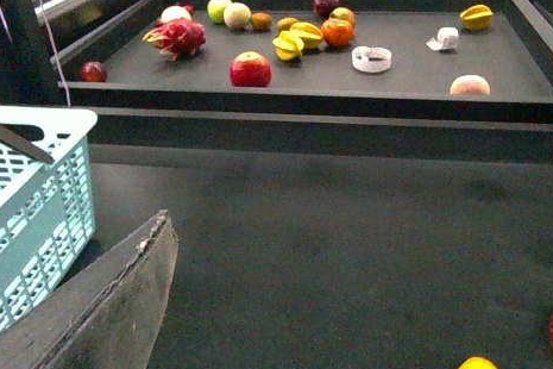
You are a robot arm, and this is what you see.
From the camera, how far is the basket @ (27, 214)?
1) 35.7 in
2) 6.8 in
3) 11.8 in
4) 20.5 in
4
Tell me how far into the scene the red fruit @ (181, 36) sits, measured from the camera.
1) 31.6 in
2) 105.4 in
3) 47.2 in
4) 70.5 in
3
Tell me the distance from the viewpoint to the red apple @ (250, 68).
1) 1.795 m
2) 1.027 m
2
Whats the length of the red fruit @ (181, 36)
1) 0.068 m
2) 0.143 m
2
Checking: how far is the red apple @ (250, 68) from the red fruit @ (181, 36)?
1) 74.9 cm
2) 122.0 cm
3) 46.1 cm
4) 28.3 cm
4
